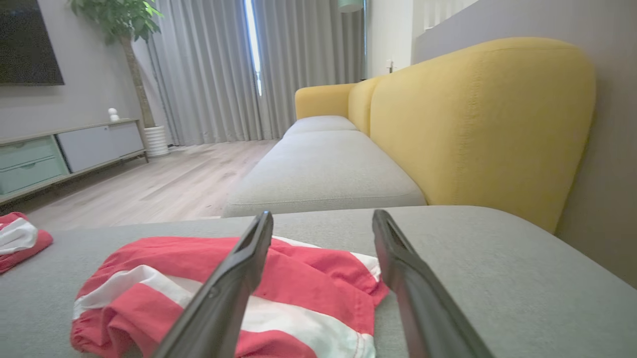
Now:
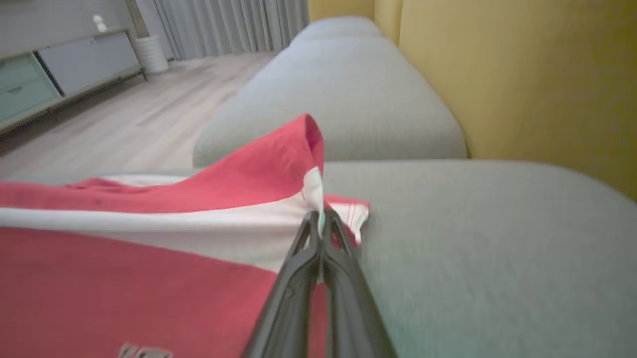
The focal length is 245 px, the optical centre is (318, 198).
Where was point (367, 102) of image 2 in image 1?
[353, 173]
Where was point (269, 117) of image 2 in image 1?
[284, 183]
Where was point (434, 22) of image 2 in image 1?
[394, 121]
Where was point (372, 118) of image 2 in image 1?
[358, 182]
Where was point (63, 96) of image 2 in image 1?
[71, 173]
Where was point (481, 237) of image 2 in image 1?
[431, 234]
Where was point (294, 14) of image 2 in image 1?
[282, 113]
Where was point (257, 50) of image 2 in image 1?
[249, 140]
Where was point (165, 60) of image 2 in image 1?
[166, 146]
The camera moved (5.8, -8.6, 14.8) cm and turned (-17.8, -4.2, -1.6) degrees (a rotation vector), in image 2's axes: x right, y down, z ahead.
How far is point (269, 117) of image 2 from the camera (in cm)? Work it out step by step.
In image 1: (284, 183)
Lens distortion: small
Corrected for the turn = (284, 183) rotated by (17.8, 4.2, 1.6) degrees = (302, 102)
Disparity in x = 302 − 269 = 33 px
Pixels from centre = 302 − 318 = -16 px
Depth = (focal length × move right − pixels from centre × move ahead) ÷ disparity = (245 × 5.8 − (-16) × 14.8) ÷ 33 = (1421 − (-236.8)) ÷ 33 = 1657.8 ÷ 33 = 50.2 cm
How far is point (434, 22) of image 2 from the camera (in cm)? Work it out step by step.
In image 1: (394, 121)
Lens distortion: small
Corrected for the turn = (394, 121) rotated by (17.8, 4.2, 1.6) degrees = (433, 24)
Disparity in y = 24 − 22 = 2 px, too small to triangulate
Estimated depth ≈ 69.5 cm
